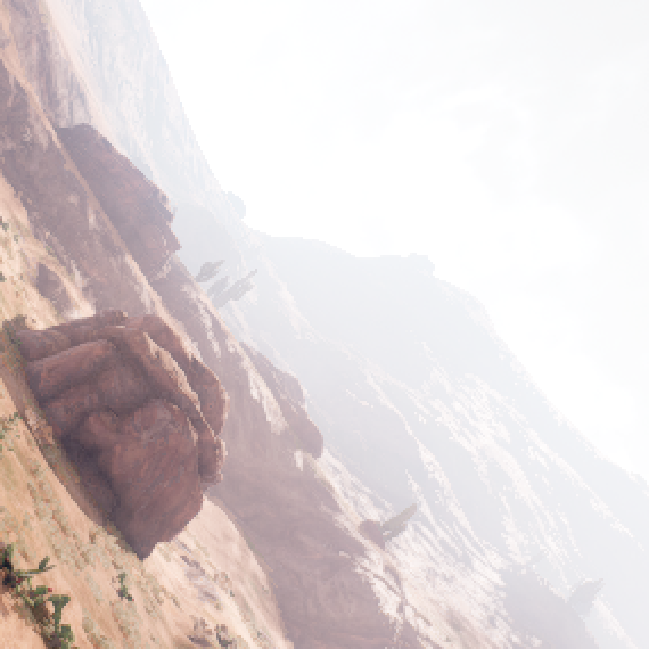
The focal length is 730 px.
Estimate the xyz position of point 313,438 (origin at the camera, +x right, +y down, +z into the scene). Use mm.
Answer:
(-1660, 8694, 63448)

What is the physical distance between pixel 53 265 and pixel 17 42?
20.1 metres

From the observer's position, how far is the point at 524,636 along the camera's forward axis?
79.4 meters

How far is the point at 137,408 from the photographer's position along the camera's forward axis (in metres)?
23.0

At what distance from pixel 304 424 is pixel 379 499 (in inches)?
755

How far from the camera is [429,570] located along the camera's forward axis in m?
74.3

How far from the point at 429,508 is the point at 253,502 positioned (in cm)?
3655

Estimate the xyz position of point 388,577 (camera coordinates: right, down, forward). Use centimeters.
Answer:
(339, 1618, 5500)

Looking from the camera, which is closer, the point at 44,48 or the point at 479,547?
the point at 44,48

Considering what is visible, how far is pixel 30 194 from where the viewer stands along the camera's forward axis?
42.2m

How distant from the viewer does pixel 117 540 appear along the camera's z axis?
2152cm

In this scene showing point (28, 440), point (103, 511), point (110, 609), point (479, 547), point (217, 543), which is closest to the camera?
point (110, 609)

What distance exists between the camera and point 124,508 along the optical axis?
2279cm

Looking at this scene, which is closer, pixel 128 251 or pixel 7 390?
pixel 7 390

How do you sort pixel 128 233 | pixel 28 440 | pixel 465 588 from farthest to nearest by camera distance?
pixel 465 588, pixel 128 233, pixel 28 440

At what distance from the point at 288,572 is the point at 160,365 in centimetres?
3007

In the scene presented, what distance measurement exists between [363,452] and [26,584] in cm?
7580

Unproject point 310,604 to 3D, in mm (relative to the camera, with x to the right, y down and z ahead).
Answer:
(-1558, 16199, 48669)

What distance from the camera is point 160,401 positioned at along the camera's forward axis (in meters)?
22.7

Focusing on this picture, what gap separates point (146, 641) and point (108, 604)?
2264 mm

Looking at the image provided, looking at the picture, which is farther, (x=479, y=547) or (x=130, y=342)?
(x=479, y=547)

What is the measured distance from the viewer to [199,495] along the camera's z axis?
949 inches

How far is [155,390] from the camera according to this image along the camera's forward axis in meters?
23.3
